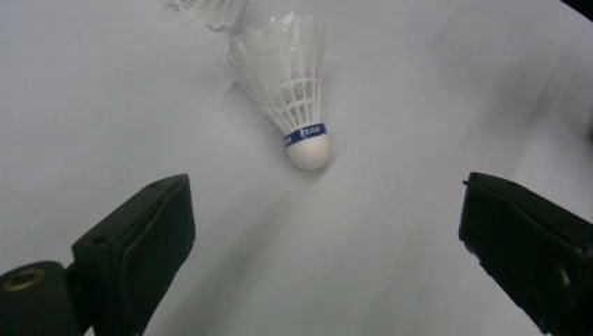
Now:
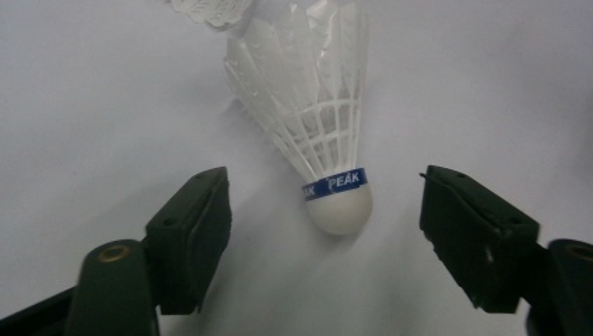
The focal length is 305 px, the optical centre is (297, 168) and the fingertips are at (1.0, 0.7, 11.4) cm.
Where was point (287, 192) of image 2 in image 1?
[273, 145]
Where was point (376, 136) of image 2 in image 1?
[337, 106]
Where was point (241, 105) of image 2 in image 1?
[238, 86]
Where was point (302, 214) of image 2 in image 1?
[284, 159]
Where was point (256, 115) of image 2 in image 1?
[250, 91]
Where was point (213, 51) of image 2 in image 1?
[215, 46]
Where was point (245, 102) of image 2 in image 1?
[241, 83]
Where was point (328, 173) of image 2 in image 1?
[300, 126]
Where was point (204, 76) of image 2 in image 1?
[209, 66]
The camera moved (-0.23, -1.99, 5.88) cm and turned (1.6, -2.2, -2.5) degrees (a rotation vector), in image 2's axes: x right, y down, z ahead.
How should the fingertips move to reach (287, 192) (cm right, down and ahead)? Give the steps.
Match in image 1: (273, 145)
Lens distortion: small
Without the rotation = (273, 145) rotated by (-1.6, 2.2, 2.5) degrees = (286, 153)
Parallax in y = 153 - 192 = -39 px
Pixels from centre = 153 - 168 = -15 px
Depth = (focal length * move down - pixels from centre * move ahead) / parallax = (305 * (-1.99) - (-15) * 5.88) / (-39) = (-606.95 - (-88.2)) / (-39) = -518.75 / (-39) = 13.3 cm
Right of the camera = (x - centre x) * depth / focal length = (287 - 297) * 13.3 / 305 = -0.4 cm
Down from the camera = (y - centre y) * depth / focal length = (192 - 168) * 13.3 / 305 = 1.0 cm
From the fingertips = (right, down, depth) - fingertips = (-0.4, 1.0, 13.3) - (1.0, 0.7, 11.4) = (-1.4, 0.3, 1.9) cm
Between the fingers? no
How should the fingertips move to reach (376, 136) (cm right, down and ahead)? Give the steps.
Match in image 1: (337, 106)
Lens distortion: small
Without the rotation = (337, 106) rotated by (-1.6, 2.2, 2.5) degrees = (351, 117)
Parallax in x = 351 - 376 = -25 px
Pixels from centre = 351 - 297 = 54 px
Depth = (focal length * move right - pixels from centre * move ahead) / parallax = (305 * (-0.23) - 54 * 5.88) / (-25) = (-70.15 - 317.52) / (-25) = -387.67 / (-25) = 15.5 cm
Right of the camera = (x - centre x) * depth / focal length = (376 - 297) * 15.5 / 305 = 4.0 cm
Down from the camera = (y - centre y) * depth / focal length = (136 - 168) * 15.5 / 305 = -1.6 cm
From the fingertips = (right, down, depth) - fingertips = (4.0, -1.6, 15.5) - (1.0, 0.7, 11.4) = (3.0, -2.3, 4.1) cm
Between the fingers? no
